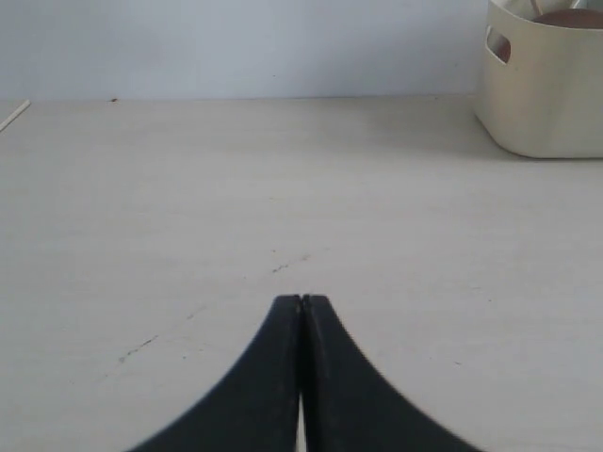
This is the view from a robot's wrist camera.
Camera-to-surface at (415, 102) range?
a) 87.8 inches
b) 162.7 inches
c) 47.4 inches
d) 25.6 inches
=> d) 25.6 inches
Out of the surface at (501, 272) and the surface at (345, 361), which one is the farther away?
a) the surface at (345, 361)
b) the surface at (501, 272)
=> b) the surface at (501, 272)
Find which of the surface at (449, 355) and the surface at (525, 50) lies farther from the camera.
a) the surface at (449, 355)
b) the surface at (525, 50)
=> b) the surface at (525, 50)
